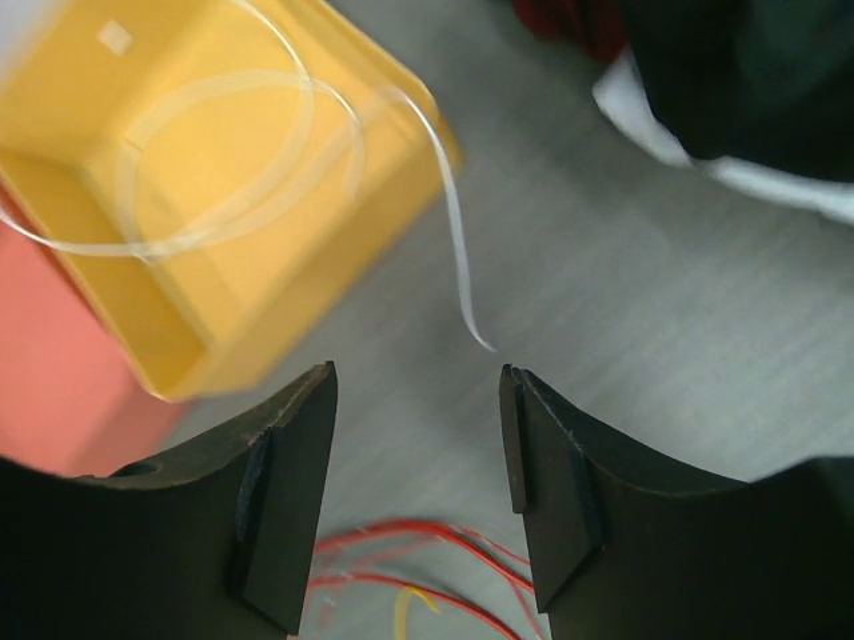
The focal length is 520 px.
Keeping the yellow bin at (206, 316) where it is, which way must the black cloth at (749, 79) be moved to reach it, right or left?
left
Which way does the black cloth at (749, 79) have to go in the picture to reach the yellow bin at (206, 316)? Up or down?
down
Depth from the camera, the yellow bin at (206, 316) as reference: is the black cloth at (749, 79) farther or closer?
closer
